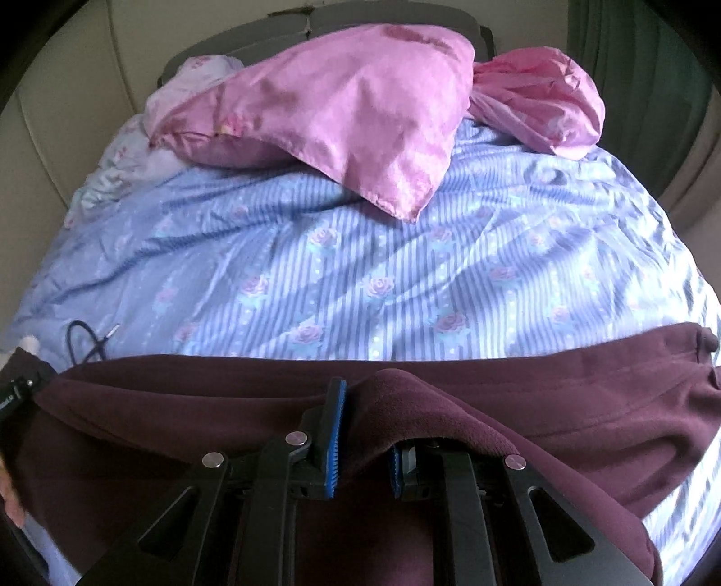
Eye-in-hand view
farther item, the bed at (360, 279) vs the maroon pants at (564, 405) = bed
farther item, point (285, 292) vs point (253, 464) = point (285, 292)
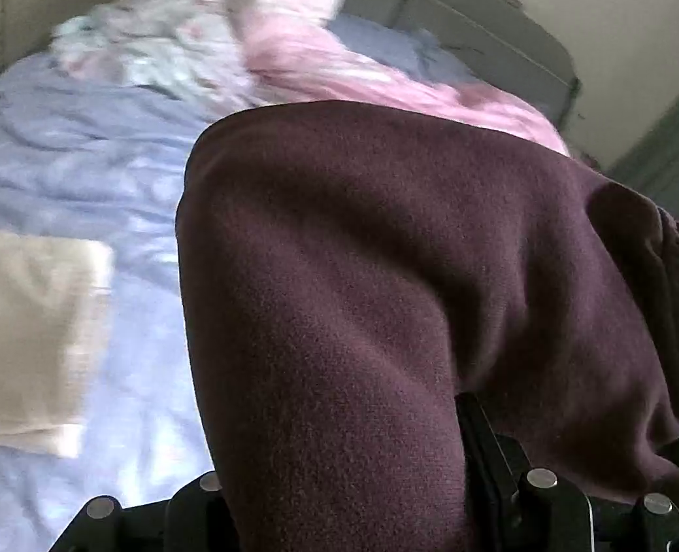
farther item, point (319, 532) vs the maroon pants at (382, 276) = maroon pants at (382, 276)
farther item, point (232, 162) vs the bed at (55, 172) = bed at (55, 172)
